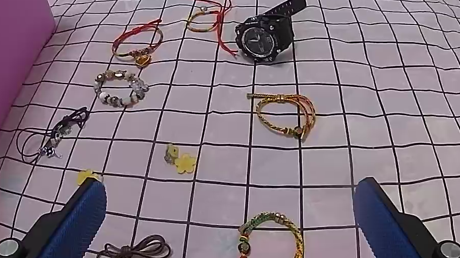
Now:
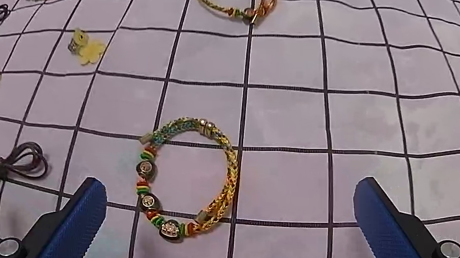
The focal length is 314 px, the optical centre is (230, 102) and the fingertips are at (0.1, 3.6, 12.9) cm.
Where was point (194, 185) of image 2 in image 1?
[276, 255]
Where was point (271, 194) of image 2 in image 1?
[323, 256]
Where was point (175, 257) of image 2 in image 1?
out of view
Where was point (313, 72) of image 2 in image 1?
[344, 173]
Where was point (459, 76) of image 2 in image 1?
[443, 162]
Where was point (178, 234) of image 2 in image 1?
out of view
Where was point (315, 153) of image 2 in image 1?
[348, 228]
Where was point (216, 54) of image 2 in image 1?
[278, 163]
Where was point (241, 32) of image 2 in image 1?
[294, 146]
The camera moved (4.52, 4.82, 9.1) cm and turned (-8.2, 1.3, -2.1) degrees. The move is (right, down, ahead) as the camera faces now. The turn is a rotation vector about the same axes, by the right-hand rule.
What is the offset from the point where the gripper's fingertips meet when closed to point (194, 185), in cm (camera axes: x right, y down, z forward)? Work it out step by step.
Same point in image 1: (276, 255)
Lens distortion: too large to triangulate
Depth ≈ 15.2 cm
Right of the camera ≈ -1.8 cm
Down from the camera ≈ 4.2 cm
From the fingertips = (right, down, depth) - fingertips = (-1.8, 4.2, 15.2) - (0.1, 3.6, 12.9) = (-1.9, 0.6, 2.3) cm
Between the fingers? no
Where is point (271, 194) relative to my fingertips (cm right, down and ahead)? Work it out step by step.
Same point in image 1: (323, 256)
Lens distortion: too large to triangulate
Depth ≈ 14.9 cm
Right of the camera = (x - centre x) × depth / focal length = (271 - 230) × 14.9 / 314 = 1.9 cm
Down from the camera = (y - centre y) × depth / focal length = (194 - 102) × 14.9 / 314 = 4.4 cm
From the fingertips = (right, down, depth) - fingertips = (1.9, 4.4, 14.9) - (0.1, 3.6, 12.9) = (1.8, 0.8, 2.0) cm
Between the fingers? no
